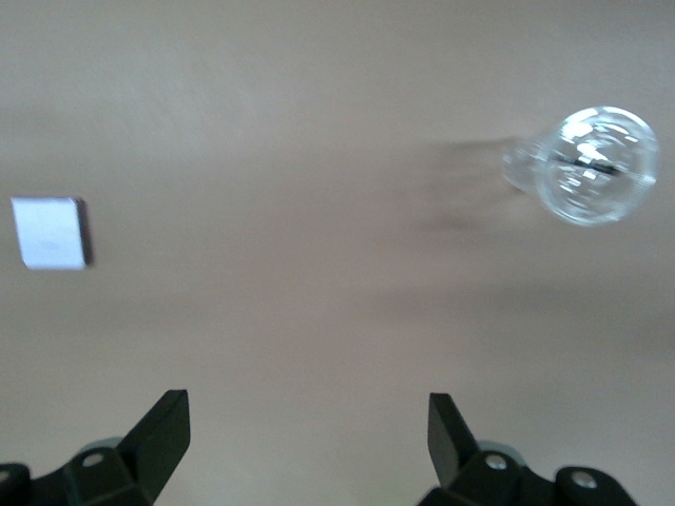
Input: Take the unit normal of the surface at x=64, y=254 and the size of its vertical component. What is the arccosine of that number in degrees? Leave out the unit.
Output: 3
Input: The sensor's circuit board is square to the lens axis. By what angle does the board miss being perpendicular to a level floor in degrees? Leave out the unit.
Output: 76
